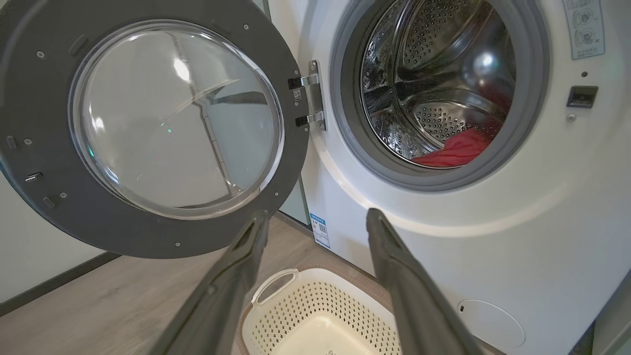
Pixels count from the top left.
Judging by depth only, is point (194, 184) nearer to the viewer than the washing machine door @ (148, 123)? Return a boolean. False
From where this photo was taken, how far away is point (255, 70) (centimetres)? The camera is 41.4 centimetres from point (255, 70).
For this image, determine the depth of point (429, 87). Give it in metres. 0.641 metres or so.
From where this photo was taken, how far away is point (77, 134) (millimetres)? Looks like 319 millimetres.
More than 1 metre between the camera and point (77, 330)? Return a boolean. False
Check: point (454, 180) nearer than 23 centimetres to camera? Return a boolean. False
